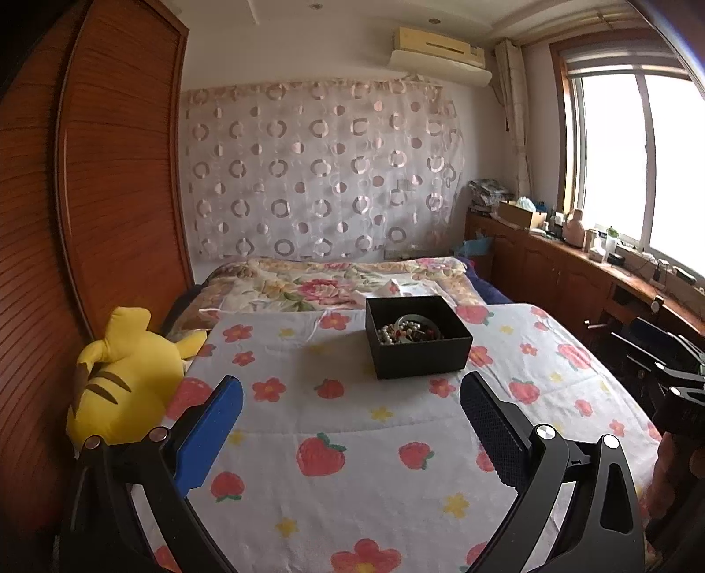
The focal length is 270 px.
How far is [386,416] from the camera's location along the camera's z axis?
0.286m

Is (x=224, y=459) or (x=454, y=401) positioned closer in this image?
(x=224, y=459)

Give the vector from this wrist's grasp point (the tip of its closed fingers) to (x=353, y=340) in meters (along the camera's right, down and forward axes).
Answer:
(0.002, 0.029, 0.290)

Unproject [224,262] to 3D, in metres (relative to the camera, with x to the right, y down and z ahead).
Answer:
(-1.067, -0.316, 2.083)

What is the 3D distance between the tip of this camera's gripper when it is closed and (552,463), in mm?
99

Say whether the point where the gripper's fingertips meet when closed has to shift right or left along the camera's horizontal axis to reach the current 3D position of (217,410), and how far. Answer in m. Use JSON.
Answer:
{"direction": "left", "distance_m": 0.049}

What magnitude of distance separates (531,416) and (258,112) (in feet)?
7.428

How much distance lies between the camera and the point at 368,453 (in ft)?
0.790

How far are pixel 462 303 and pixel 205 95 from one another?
7.651 ft

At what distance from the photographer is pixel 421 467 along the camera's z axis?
0.729ft

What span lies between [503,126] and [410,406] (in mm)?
2678

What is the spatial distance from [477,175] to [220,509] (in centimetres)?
258.5

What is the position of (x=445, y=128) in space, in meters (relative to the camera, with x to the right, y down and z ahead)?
(0.773, -1.420, 1.820)

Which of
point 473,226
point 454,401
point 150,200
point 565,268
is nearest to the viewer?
point 454,401

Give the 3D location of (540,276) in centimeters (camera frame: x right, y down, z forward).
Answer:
(117.5, -14.5, 139.5)

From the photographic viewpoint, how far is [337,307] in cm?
106.8

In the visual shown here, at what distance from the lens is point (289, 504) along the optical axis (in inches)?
7.29

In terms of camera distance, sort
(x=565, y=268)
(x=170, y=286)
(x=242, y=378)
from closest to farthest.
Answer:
(x=242, y=378)
(x=170, y=286)
(x=565, y=268)

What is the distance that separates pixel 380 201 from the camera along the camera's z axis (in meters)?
2.062

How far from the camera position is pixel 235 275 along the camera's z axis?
4.133 ft

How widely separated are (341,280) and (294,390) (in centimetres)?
101.8

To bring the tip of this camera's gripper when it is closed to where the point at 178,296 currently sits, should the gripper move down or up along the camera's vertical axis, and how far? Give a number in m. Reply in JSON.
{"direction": "up", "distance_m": 0.050}

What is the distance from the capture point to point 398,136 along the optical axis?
1.834 metres

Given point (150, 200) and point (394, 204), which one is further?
point (394, 204)

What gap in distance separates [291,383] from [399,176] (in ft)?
6.659

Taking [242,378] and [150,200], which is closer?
[242,378]

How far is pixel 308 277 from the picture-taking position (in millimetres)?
1338
